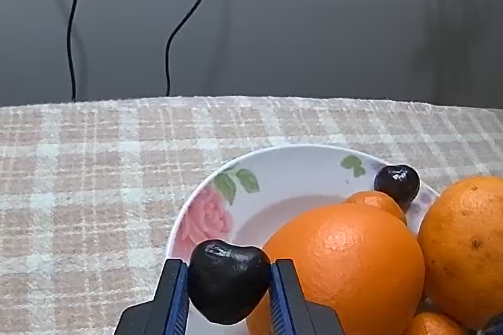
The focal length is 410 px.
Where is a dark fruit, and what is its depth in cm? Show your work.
Location: (227, 278)
Endpoints: (219, 323), (234, 245)
Size in the image = √((234 − 219)² + (323 − 245)²) = 79 px
Physical size ≈ 2.3 cm
Distance = focal length × physical size ÷ size in the image = 410 × 2.3 ÷ 79 = 11.9 cm
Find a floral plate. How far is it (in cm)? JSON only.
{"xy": [264, 187], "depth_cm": 20.7}
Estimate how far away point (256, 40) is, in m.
0.476
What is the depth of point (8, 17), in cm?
36.3
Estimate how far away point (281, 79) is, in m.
0.528
